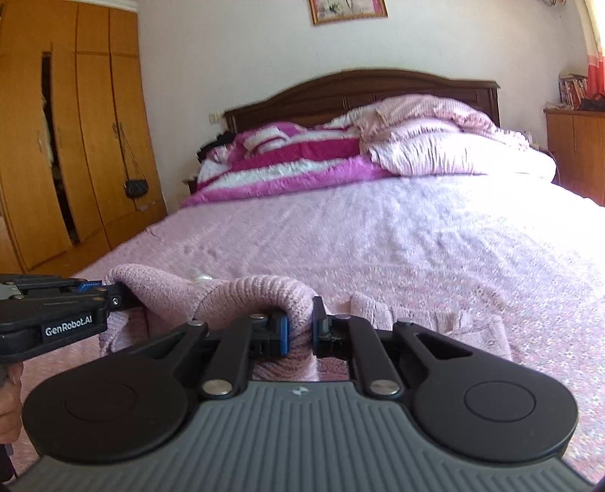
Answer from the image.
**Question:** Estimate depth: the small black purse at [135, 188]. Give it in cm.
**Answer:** 219.6 cm

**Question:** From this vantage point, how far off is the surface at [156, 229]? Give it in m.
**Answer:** 1.044 m

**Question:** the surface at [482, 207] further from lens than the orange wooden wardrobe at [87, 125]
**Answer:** no

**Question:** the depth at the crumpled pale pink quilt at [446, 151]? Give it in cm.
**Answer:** 103.7 cm

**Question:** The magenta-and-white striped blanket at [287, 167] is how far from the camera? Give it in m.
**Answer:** 1.548 m

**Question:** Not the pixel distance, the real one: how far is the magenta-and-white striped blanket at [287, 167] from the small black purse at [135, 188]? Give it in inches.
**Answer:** 61.2 in

